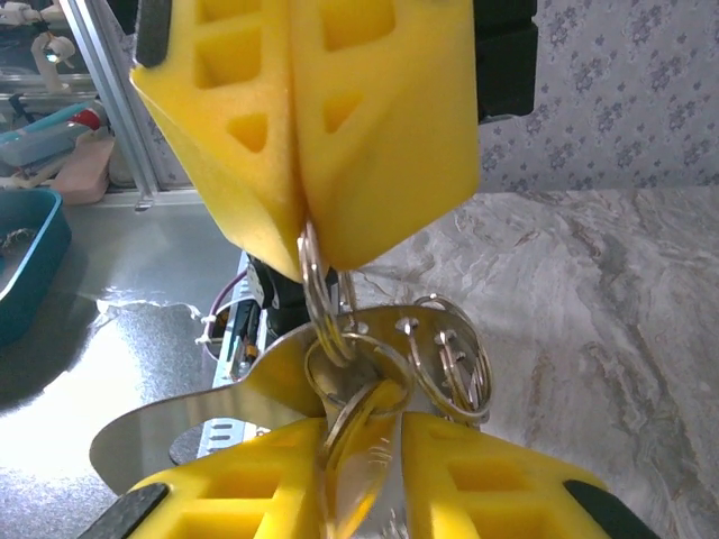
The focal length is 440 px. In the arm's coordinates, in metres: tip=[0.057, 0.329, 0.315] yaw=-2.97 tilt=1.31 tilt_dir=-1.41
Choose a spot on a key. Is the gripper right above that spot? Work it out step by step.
Key: at (371, 473)
Going straight down, the gripper lands at: (365, 436)
Error right in the picture ≈ 0.001 m
Error up in the picture ≈ -0.005 m
Picture right, in the arm's axes = (cos(yaw), sin(yaw)) = (cos(-2.97), sin(-2.97)) = (-0.985, -0.171)
Picture up, in the arm's axes = (-sin(yaw), cos(yaw)) = (0.171, -0.985)
Move = error right × picture right + error up × picture up = 0.001 × (-0.985, -0.171) + (-0.005) × (0.171, -0.985) = (-0.002, 0.005) m
Goal = tip + move = (0.057, 0.329) + (-0.002, 0.005) = (0.055, 0.334) m
Distance to move = √((-0.002)² + 0.005²) = 0.005 m
Lined up (within 0.02 m)? 0.005 < 0.02, so yes
